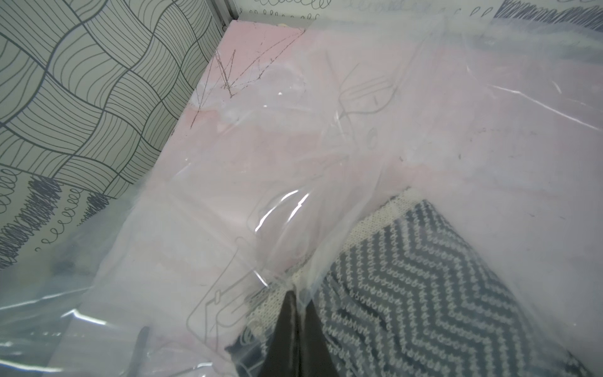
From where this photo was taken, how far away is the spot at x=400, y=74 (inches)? Estimated at 10.3 in.
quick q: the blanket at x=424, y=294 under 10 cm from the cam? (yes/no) No
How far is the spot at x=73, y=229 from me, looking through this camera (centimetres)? 25.6 cm.
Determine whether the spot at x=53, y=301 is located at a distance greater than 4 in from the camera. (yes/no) Yes
